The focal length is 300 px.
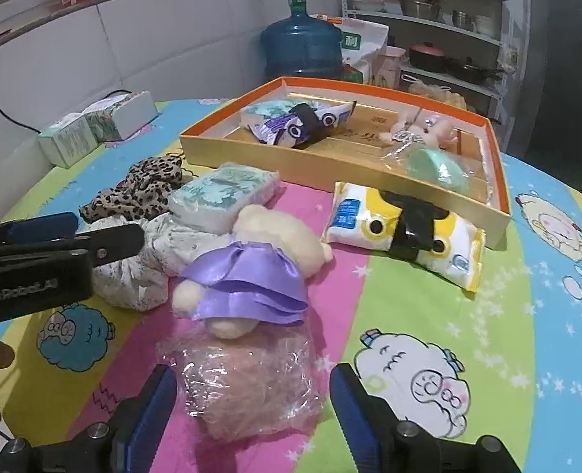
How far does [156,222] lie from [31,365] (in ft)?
0.47

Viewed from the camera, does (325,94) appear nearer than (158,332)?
No

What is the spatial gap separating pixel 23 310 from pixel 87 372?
0.299ft

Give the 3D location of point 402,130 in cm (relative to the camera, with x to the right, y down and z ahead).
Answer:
(10.1, -9.8, 25.1)

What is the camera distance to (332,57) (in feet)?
2.74

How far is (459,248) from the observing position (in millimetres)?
165

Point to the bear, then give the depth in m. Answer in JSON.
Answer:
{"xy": [249, 261], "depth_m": 0.124}

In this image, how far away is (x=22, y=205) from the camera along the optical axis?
1.032ft

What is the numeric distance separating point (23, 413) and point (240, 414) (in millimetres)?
161

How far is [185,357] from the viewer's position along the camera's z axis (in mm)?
115

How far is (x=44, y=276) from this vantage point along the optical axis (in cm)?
8.2

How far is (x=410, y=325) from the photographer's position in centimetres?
15.5

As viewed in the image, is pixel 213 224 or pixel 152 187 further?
pixel 152 187

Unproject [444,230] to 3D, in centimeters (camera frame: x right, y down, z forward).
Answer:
(9.4, -0.7, 17.0)

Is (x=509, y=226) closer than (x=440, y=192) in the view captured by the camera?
No

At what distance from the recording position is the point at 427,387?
12.9 cm

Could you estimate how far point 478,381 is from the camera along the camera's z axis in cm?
12.7

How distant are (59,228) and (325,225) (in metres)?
0.19
